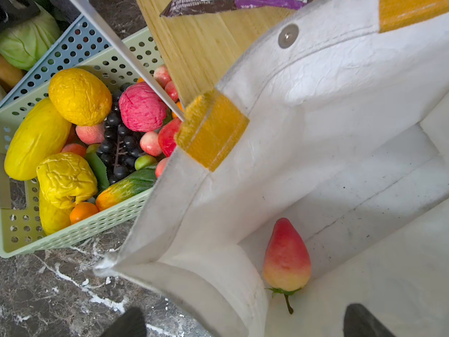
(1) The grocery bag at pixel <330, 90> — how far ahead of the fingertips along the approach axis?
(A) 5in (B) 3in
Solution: A
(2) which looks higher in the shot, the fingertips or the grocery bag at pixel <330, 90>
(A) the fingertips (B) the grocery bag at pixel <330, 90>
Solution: B
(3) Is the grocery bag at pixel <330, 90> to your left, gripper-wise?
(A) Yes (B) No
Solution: B
